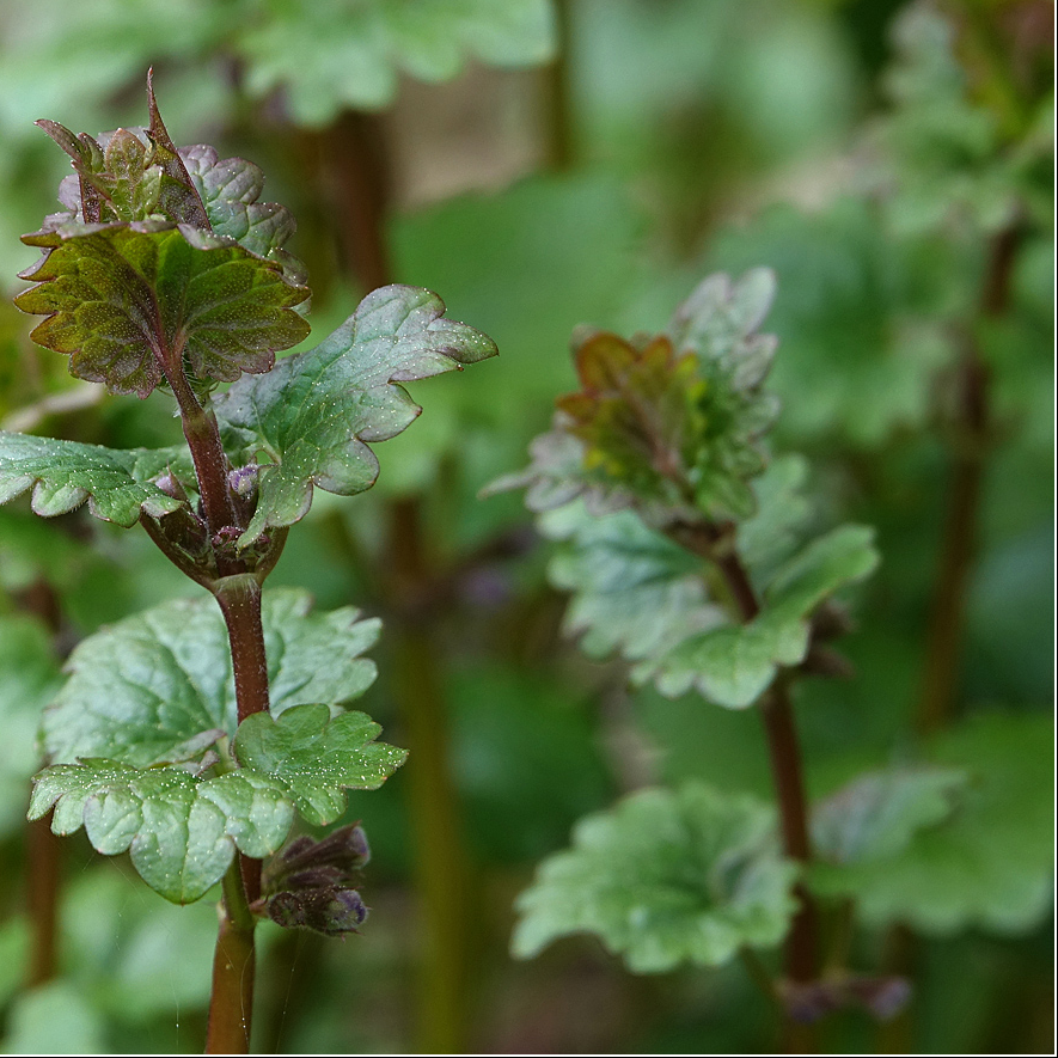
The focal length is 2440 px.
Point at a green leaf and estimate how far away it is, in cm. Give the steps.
Position in the image: (194, 676)
Edges: (47, 716), (378, 629)
Size in the image = sqrt((378 - 47)^2 + (716 - 629)^2) = 342 px
Physical size: about 2.5 cm
Depth = focal length * physical size / size in the image = 2440 * 2.5 / 342 = 17.8 cm
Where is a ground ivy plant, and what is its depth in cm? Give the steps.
Position in the image: (221, 513)
Edges: (151, 84), (245, 1044)
Size in the image = sqrt((245 - 151)^2 + (1044 - 84)^2) = 965 px
Physical size: about 6.7 cm
Depth = focal length * physical size / size in the image = 2440 * 6.7 / 965 = 16.9 cm
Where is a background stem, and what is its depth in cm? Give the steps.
Position in the image: (787, 806)
Edges: (735, 552), (809, 1049)
Size in the image = sqrt((809 - 735)^2 + (1049 - 552)^2) = 502 px
Physical size: about 4.2 cm
Depth = focal length * physical size / size in the image = 2440 * 4.2 / 502 = 20.4 cm
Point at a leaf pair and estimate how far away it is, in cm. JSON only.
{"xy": [255, 417], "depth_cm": 17.6}
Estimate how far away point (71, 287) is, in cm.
16.3
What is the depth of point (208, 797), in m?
0.164
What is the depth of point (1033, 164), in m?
0.232
